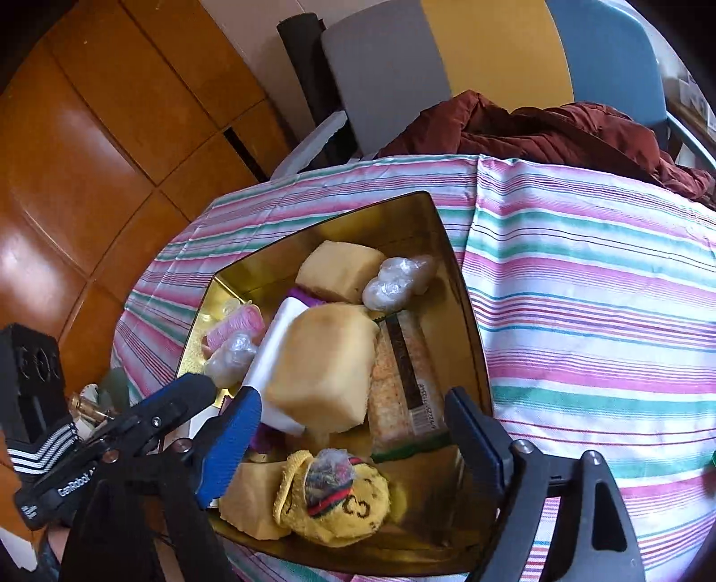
Of point <357, 99> and point <252, 481>, the one farther from the camera is point <357, 99>.
The range from the camera to point <441, 160> is thirteen inches.
Between point <397, 178> and point <478, 428>, the object deeper in the scene is point <397, 178>.
Point <478, 428> lies at a distance from point <357, 99> of about thirty-nine inches.
The camera is separated from point <196, 112> by twenty-nine inches.
Along the camera's viewing axis, point <568, 281> is seven inches out.
